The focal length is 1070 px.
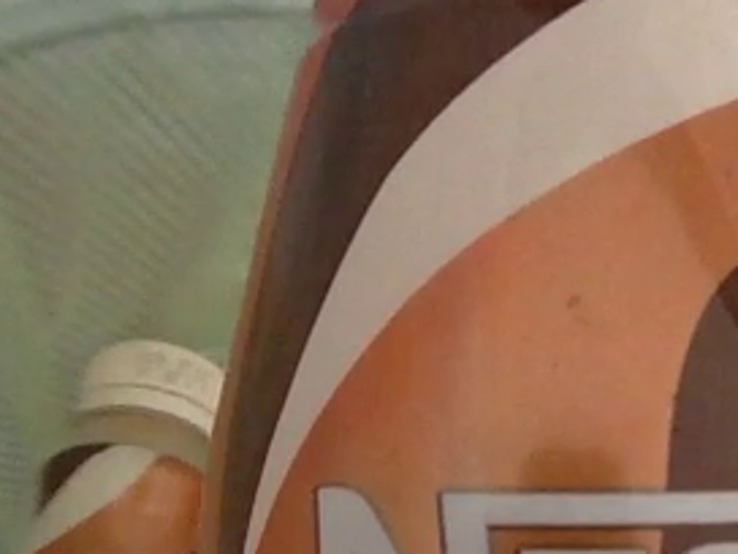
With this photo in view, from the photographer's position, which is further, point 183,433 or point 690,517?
point 183,433

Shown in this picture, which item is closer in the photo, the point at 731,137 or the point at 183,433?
the point at 731,137

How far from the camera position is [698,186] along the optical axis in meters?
0.06

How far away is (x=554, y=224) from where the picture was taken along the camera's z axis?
64mm

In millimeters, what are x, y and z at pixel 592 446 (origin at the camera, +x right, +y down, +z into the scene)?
(13, 10, 59)

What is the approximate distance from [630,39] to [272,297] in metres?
0.03

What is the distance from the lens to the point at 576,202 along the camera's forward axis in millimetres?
64

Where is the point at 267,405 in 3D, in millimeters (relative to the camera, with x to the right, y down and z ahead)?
(-6, 8, 71)

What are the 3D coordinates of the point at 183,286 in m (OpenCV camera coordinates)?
(-0.039, 0.003, 0.242)

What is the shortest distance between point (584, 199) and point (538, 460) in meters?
0.02

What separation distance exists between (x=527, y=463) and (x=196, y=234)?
0.584 feet

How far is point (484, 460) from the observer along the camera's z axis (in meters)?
0.06

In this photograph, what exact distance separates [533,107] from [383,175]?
0.033ft

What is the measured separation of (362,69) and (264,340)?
0.74 inches

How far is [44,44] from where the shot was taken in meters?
0.18

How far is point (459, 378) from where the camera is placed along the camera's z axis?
0.06 m

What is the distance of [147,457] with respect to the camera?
229 millimetres

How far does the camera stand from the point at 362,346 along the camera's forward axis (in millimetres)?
66

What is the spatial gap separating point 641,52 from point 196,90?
14.4 centimetres

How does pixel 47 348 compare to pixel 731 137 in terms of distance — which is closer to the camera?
pixel 731 137

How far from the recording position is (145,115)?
0.20 metres
